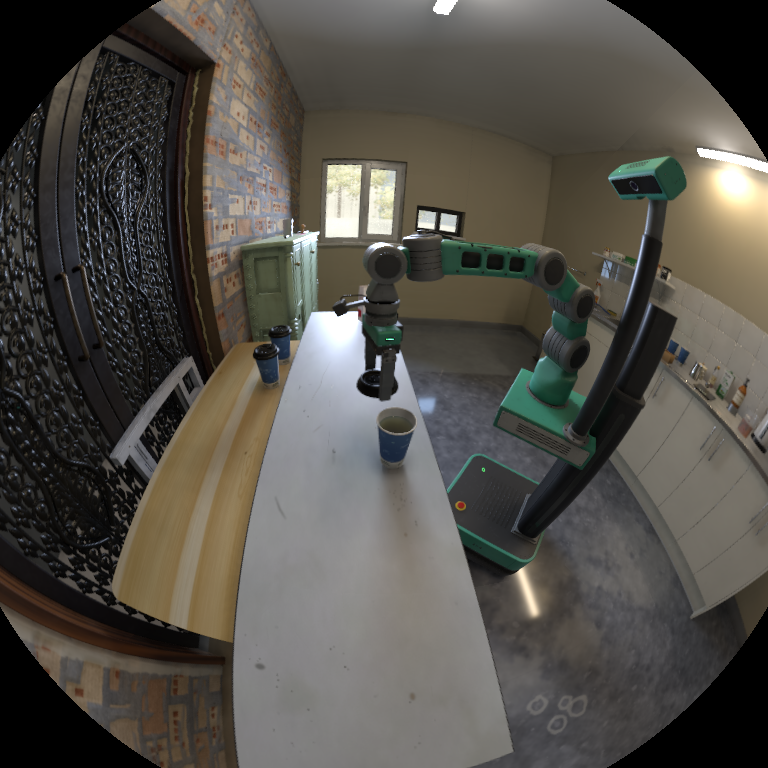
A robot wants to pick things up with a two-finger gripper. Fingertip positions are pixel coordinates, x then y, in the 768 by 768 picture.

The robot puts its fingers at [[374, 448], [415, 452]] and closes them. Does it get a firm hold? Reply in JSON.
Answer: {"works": false, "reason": "slips"}

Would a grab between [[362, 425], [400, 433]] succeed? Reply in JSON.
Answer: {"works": false, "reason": "misses"}

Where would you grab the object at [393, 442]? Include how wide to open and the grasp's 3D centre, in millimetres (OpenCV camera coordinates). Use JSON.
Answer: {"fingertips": [[375, 439], [414, 441]], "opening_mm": 86, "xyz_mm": [24, 122, 569]}

